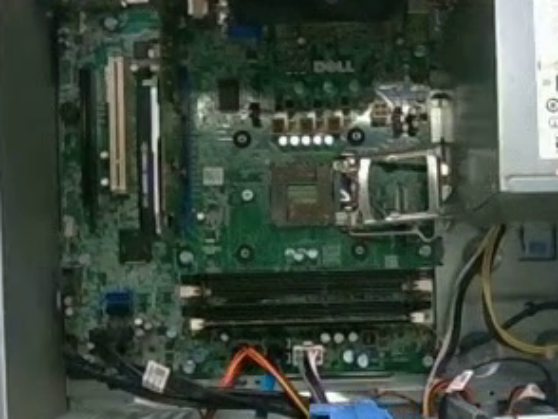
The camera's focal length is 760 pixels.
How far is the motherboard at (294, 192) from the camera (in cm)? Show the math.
Physical size ~ 24.6 cm
Opposite edges: (61, 192), (443, 192)
Apparent size = 443 - 61 = 382 px
Distance from the camera = focal length * physical size / apparent size = 760 * 24.6 / 382 = 48.9 cm
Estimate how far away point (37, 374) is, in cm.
43.4
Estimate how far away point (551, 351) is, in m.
0.449
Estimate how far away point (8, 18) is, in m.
0.383
